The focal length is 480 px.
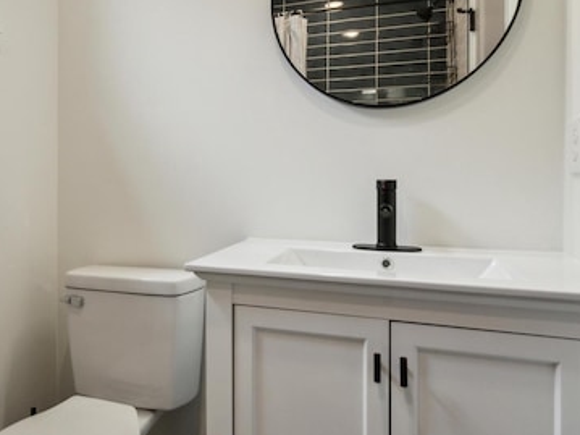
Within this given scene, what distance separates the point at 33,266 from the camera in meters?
1.54

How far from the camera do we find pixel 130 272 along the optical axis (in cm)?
147

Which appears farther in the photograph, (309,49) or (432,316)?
(309,49)

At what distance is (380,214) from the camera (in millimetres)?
1358

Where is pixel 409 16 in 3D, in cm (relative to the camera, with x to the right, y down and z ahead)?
(33, -57, 141)

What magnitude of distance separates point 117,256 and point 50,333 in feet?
1.25

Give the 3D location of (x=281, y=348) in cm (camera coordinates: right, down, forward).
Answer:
(-3, 29, 109)

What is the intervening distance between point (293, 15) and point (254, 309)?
0.92 m

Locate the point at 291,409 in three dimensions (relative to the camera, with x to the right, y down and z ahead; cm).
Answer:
(-1, 42, 109)

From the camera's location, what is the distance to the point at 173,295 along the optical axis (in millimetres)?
1365

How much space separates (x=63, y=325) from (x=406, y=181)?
4.22 ft

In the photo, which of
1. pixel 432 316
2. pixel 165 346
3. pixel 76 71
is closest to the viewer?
pixel 432 316

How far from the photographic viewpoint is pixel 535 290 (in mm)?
924

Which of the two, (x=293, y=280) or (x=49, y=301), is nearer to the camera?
(x=293, y=280)

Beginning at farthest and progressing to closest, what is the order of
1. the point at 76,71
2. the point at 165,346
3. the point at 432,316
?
1. the point at 76,71
2. the point at 165,346
3. the point at 432,316

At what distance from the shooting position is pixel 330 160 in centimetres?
147

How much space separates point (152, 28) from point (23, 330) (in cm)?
112

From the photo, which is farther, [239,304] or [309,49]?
[309,49]

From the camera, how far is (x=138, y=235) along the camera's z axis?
161 centimetres

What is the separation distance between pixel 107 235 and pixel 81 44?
0.71 meters

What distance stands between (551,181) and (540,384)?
23.8 inches

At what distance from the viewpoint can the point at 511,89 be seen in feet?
4.53

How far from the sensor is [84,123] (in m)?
1.62
